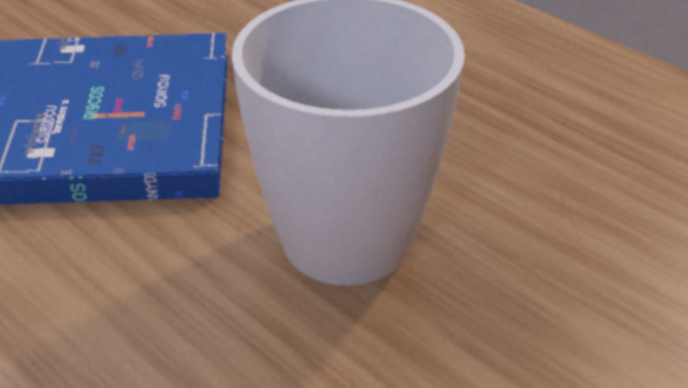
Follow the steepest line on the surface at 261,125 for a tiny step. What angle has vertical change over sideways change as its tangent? 85°
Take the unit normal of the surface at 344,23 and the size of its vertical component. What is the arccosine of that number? 87°
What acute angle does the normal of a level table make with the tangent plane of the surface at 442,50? 3°
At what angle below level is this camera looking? 40°
